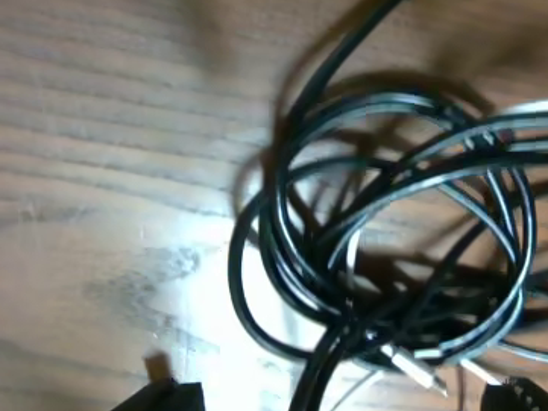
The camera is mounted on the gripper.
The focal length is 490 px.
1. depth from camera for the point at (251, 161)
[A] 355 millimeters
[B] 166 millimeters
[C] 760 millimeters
[B] 166 millimeters
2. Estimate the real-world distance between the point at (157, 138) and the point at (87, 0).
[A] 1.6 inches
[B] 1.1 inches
[A] 1.6 inches
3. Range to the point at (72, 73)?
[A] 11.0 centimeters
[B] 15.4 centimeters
[B] 15.4 centimeters
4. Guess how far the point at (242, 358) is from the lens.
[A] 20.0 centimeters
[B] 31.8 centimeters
[A] 20.0 centimeters
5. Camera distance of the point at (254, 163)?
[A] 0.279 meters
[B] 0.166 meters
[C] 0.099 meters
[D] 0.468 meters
[B] 0.166 meters
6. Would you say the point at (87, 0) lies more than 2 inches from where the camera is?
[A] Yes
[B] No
[A] Yes
